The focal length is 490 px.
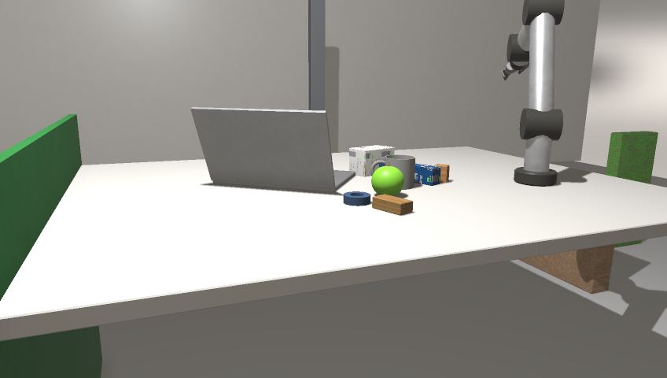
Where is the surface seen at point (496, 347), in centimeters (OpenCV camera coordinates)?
(60.2, 58.5, 179.5)

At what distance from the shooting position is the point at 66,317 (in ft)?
1.915

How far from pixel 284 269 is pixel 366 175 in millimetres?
724

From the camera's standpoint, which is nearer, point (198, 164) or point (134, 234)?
point (134, 234)

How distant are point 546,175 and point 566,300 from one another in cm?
116.8

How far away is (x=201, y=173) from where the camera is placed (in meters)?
1.413

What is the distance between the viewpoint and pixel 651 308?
2.121 meters

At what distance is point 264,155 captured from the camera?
3.898ft

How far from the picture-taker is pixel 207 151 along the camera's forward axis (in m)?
1.228

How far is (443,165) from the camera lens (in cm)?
131.5

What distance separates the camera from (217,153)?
1224 mm

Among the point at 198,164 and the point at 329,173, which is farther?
the point at 198,164

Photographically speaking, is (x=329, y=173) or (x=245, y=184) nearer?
(x=329, y=173)

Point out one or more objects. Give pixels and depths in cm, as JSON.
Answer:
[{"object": "laptop", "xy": [268, 148], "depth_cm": 117.3}, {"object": "block", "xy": [392, 204], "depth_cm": 100.4}, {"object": "box", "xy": [366, 157], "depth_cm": 138.1}]

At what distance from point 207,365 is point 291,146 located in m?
0.931

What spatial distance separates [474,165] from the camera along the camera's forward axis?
1.591m

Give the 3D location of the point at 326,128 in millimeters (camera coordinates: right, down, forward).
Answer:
(-17, -136, 1099)

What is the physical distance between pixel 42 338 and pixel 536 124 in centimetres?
118.5
